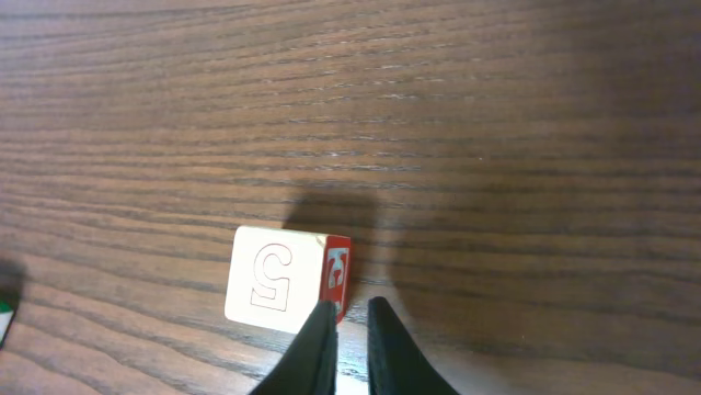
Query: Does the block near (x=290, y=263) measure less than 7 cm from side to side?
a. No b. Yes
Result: b.
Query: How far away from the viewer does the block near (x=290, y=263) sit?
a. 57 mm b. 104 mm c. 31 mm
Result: b.
